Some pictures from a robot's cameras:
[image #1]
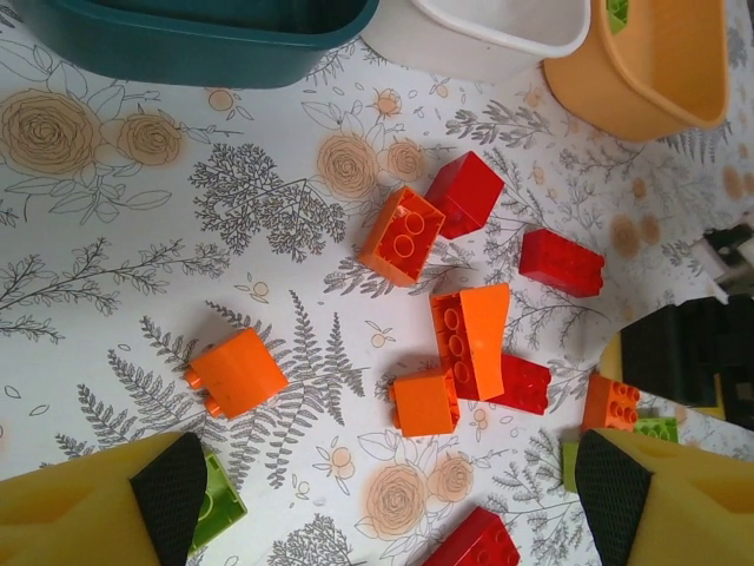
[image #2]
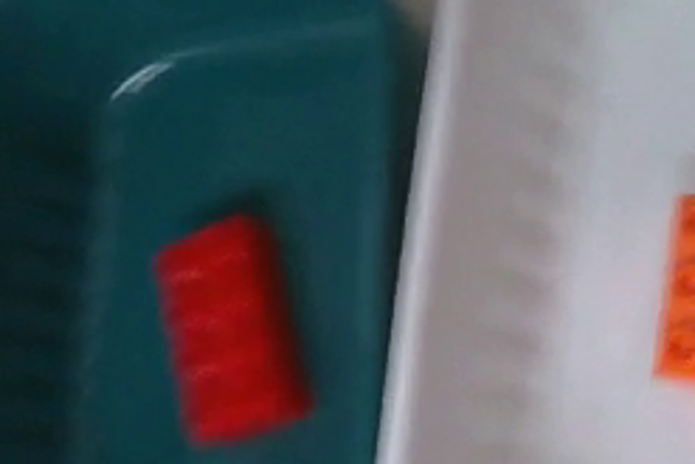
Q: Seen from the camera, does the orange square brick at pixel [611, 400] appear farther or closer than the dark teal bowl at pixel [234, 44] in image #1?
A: Farther
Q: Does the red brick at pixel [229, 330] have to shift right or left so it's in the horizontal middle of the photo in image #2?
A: Right
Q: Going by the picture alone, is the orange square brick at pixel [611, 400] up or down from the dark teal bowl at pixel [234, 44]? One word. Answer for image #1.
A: Down
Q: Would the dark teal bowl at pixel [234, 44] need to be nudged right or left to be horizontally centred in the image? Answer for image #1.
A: Right
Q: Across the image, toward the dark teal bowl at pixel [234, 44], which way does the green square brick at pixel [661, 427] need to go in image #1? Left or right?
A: Left
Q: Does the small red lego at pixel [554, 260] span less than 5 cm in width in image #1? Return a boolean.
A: True
